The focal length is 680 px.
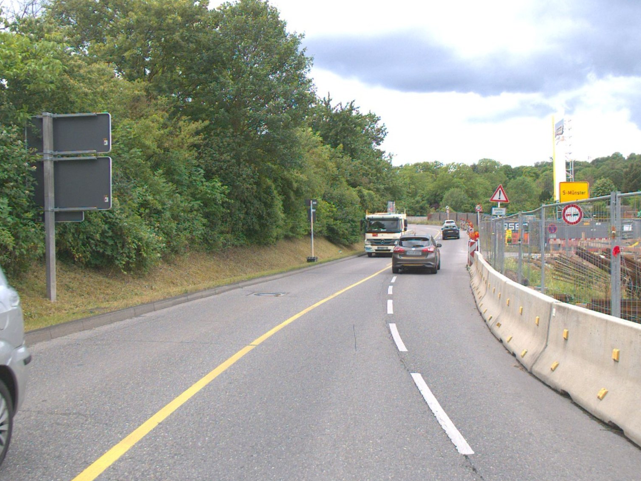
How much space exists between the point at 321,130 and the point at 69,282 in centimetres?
4965

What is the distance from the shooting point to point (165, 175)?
22.9 meters

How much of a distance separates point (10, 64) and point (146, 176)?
7.06 meters

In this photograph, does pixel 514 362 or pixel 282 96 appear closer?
pixel 514 362

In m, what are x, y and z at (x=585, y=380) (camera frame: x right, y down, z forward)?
(2.56, 1.29, 6.67)

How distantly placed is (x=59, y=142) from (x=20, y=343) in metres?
10.1

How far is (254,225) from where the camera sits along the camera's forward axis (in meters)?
28.9

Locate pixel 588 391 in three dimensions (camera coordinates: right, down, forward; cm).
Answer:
(252, 135, 649)

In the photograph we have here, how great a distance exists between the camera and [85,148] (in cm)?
1363

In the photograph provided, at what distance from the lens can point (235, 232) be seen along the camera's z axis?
28.4 metres

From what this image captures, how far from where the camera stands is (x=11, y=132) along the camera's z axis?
43.4 ft

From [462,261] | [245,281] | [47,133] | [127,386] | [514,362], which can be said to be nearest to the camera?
[127,386]

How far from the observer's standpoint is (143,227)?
58.8 feet

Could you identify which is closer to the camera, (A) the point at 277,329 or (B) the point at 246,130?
(A) the point at 277,329

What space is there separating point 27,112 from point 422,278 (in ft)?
47.4

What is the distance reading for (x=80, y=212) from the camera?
13645mm

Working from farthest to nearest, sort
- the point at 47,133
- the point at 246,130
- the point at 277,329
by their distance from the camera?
the point at 246,130 → the point at 47,133 → the point at 277,329

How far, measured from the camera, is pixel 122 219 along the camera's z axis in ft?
54.9

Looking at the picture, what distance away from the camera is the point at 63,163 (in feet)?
44.9

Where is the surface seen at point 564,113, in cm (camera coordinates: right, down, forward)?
(1566, -779, 4422)

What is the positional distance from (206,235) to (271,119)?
4802 mm

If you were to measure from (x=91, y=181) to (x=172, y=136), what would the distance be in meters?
11.6

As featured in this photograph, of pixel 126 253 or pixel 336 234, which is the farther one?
pixel 336 234
